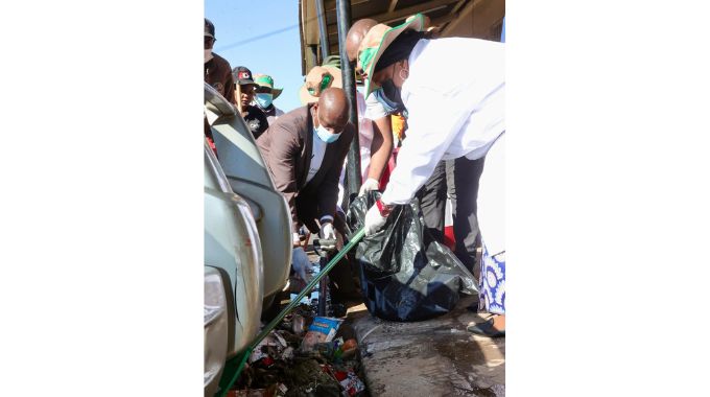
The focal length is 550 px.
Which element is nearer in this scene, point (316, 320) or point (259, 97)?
point (316, 320)

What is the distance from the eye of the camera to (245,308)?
3.88 ft

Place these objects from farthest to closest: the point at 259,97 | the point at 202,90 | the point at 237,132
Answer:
the point at 259,97 → the point at 237,132 → the point at 202,90

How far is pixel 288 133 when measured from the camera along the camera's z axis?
3027 mm

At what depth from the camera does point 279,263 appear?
159cm

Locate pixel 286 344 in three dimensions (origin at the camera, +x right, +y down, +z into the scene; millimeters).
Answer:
(-336, 716, 2709)

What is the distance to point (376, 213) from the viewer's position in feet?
8.40

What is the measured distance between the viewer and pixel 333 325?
9.30 ft

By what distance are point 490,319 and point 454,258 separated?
1.29ft

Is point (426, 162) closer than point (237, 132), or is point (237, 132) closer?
point (237, 132)

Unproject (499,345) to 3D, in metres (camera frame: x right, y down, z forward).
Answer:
(0.66, 0.67, 2.52)

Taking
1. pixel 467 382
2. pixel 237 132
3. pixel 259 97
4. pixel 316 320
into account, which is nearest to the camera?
pixel 237 132

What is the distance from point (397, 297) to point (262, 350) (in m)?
0.81

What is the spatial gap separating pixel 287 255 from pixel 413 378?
92 cm

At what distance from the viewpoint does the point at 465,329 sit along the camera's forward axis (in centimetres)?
276

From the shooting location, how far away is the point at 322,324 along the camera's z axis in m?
2.83

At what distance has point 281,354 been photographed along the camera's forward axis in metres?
2.53

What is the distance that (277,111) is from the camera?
6.14 metres

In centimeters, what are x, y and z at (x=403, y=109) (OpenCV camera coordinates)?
(24, -45, 275)

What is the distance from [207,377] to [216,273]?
0.20m

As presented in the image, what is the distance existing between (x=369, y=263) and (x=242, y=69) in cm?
264

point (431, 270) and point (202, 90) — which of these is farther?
point (431, 270)

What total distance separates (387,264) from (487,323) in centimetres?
60
